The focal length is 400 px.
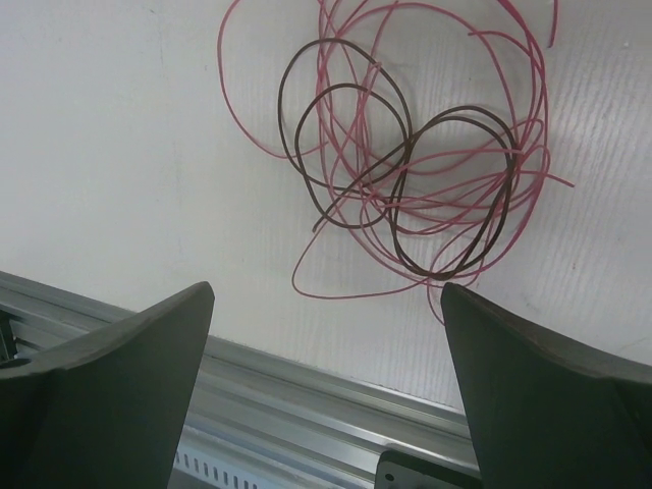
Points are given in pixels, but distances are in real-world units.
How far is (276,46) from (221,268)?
0.151 meters

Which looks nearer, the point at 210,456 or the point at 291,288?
the point at 291,288

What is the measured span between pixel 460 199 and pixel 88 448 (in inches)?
7.40

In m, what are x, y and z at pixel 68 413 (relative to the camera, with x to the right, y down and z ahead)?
(-0.046, 0.029, 0.069)

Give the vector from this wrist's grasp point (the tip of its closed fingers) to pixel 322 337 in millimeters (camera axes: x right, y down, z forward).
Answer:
(-2, 43, 123)

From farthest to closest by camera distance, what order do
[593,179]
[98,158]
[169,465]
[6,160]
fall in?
[6,160]
[98,158]
[593,179]
[169,465]

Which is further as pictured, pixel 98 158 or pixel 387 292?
pixel 98 158

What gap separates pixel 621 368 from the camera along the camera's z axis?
7.2 cm

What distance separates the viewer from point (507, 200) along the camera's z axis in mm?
200

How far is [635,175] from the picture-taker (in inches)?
6.97

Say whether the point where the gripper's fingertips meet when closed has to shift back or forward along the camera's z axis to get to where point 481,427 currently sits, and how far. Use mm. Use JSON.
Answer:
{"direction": "back", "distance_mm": 37}

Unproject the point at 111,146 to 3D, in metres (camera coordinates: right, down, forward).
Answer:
(-0.158, -0.076, 0.290)

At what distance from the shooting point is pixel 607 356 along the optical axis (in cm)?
8.3

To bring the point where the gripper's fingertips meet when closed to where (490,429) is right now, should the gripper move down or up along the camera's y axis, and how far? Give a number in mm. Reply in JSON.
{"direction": "down", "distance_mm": 31}

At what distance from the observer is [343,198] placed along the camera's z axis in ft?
0.763

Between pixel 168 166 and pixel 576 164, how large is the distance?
24.5cm

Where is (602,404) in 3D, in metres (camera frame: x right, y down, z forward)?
(0.044, 0.025, 0.062)

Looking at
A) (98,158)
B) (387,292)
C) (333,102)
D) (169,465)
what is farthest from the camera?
(98,158)

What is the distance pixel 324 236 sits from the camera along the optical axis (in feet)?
0.808

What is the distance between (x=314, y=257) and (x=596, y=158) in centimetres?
15.8

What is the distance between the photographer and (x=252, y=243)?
0.882 feet

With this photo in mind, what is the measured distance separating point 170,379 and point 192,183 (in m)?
0.185

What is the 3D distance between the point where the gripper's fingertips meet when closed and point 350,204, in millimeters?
95

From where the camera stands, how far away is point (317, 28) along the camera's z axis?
209mm

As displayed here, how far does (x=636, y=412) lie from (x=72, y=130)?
35.8 centimetres

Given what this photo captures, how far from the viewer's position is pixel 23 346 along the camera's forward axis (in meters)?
0.428
